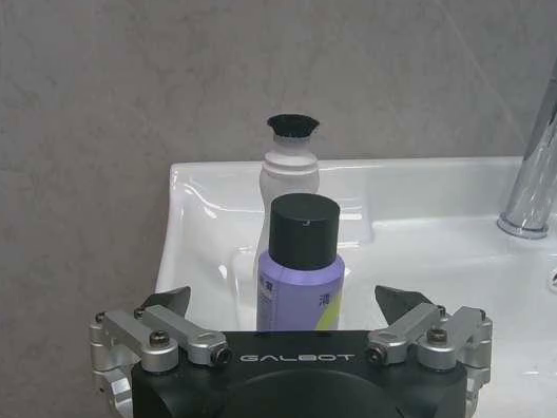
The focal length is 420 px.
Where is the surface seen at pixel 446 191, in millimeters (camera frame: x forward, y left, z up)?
(491, -196, 21)

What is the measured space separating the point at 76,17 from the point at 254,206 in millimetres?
255

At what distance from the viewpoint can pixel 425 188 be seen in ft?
1.59

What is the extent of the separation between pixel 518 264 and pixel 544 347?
0.316 ft

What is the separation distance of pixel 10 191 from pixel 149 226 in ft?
0.51

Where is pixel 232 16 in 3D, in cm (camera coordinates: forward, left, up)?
(40.8, 4.6, 19.2)

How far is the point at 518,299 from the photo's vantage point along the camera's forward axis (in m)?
0.44

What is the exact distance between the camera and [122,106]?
1.393 ft

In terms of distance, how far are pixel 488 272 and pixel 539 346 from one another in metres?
0.10

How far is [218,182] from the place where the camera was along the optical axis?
44.3 cm

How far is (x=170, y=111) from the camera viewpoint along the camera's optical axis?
43.5 centimetres

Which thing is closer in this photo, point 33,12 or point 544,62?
point 33,12

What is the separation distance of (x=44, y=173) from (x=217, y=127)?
0.642ft

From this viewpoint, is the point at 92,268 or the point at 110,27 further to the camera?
the point at 92,268

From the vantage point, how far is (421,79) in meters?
0.46

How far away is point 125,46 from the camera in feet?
1.32

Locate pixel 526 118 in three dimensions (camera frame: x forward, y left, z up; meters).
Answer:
(0.506, -0.299, 0.109)

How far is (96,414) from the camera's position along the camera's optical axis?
0.57 metres

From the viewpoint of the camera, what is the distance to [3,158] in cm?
43.0

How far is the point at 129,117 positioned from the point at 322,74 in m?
0.21

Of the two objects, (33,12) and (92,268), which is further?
(92,268)
